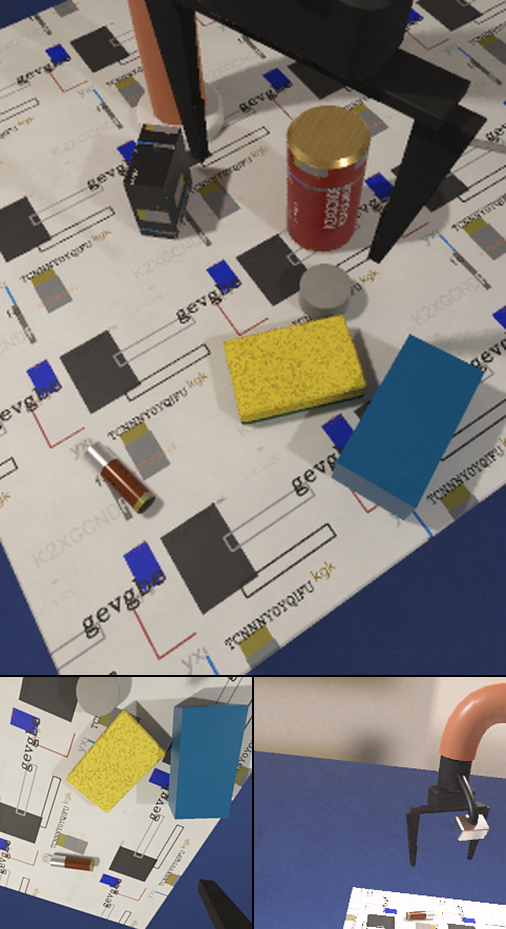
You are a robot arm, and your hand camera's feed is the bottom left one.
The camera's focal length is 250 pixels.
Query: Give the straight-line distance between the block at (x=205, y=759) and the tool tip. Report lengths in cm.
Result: 20.9 cm
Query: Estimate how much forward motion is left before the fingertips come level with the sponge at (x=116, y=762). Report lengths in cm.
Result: 20.2 cm
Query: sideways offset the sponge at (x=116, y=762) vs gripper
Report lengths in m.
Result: right by 0.017 m
